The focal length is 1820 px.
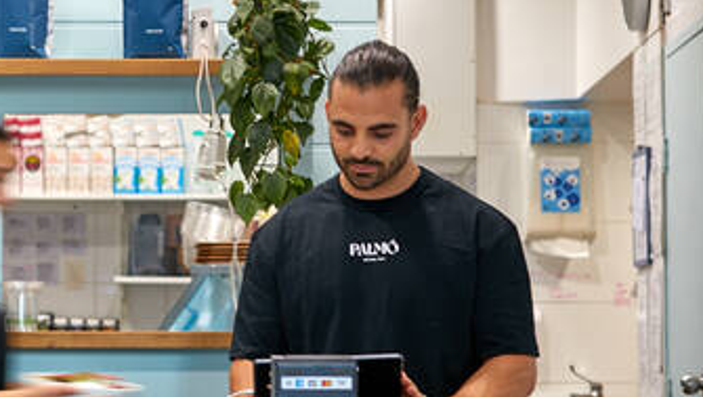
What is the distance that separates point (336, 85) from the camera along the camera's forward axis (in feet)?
11.2

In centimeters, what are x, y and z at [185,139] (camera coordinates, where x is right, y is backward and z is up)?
(-40, -442, 14)

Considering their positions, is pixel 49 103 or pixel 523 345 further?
pixel 49 103

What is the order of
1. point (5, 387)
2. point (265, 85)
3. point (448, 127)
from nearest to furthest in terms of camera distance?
point (5, 387) < point (265, 85) < point (448, 127)

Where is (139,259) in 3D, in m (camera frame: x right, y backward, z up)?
(-0.52, -4.43, -0.15)

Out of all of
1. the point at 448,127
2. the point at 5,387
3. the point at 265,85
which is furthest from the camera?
the point at 448,127

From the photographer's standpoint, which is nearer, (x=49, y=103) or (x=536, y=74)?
(x=49, y=103)

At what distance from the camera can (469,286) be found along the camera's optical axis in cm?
344

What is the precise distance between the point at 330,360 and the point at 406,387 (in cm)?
34

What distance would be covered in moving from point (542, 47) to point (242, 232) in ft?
11.5

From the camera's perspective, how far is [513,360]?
3374mm

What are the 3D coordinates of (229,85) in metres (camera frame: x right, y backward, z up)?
(-0.28, -4.18, 0.26)

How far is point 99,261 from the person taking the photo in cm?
443

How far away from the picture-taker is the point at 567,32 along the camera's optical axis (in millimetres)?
7605

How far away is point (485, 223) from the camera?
136 inches

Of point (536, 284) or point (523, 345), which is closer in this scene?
point (523, 345)

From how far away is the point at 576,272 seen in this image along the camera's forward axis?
300 inches

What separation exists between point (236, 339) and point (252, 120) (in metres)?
0.82

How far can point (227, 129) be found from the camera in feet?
14.4

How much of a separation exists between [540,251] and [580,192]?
295mm

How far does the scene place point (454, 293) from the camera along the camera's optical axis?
11.2ft

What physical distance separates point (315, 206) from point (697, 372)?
225cm

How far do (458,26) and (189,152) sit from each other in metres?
3.16
